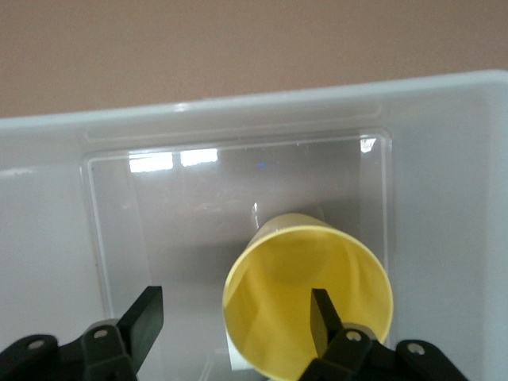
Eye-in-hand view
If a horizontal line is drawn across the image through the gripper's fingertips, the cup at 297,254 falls above it.
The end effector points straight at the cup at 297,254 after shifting 1.6 in right and 0.5 in up.
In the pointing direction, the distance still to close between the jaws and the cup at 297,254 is 2.4 in.
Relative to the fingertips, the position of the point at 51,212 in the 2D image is higher.
